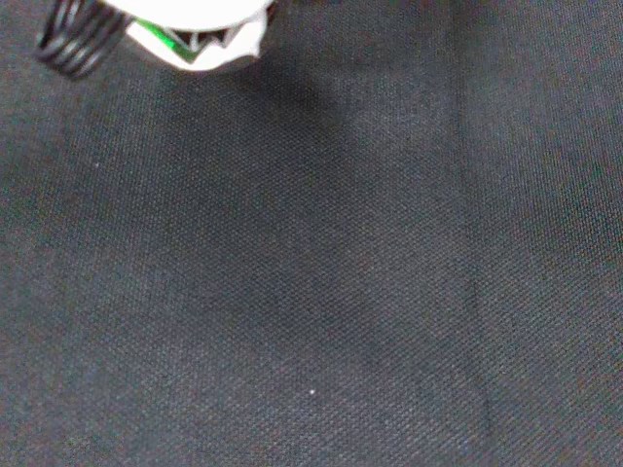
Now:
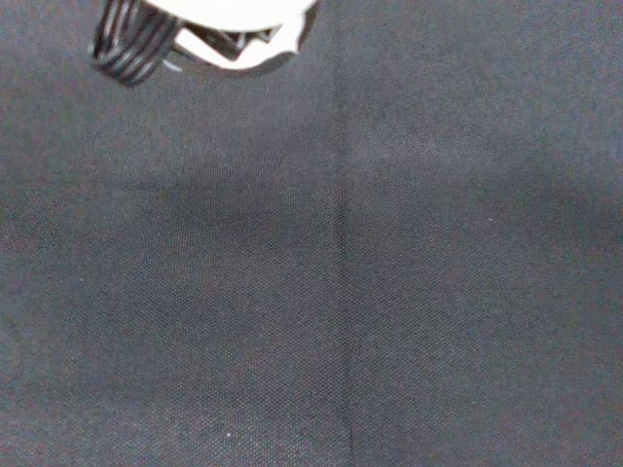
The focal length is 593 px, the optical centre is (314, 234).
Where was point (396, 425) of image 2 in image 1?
[549, 388]
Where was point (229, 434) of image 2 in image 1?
[312, 391]
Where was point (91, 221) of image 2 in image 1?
[112, 85]
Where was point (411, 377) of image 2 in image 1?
[565, 323]
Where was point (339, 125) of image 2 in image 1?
out of view
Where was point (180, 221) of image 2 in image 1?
[236, 93]
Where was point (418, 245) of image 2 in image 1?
[564, 145]
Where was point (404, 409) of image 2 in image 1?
[559, 366]
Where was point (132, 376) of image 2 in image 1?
[172, 301]
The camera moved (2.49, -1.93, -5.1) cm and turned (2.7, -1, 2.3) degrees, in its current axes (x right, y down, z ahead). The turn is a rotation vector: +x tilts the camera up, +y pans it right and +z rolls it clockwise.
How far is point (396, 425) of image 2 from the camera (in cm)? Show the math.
Match in image 1: (549, 388)
Lens distortion: small
With the camera's turn undone = (549, 388) rotated by (-2.7, 1, -2.3) degrees = (571, 409)
Shift in x = 571 - 396 = 175 px
Pixels from centre = 571 - 314 = 257 px
Depth = (focal length * move right - pixels from centre * move ahead) / shift = (593 * 2.49 - 257 * (-5.1)) / 175 = (1476.57 - (-1310.7)) / 175 = 2787.27 / 175 = 15.9 cm
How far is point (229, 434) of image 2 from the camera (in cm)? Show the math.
Match in image 1: (312, 391)
Lens distortion: small
With the camera's turn undone = (312, 391) rotated by (-2.7, 1, -2.3) degrees = (329, 421)
Shift in x = 329 - 229 = 100 px
Pixels from centre = 329 - 314 = 15 px
Depth = (focal length * move right - pixels from centre * move ahead) / shift = (593 * 2.49 - 15 * (-5.1)) / 100 = (1476.57 - (-76.5)) / 100 = 1553.07 / 100 = 15.5 cm
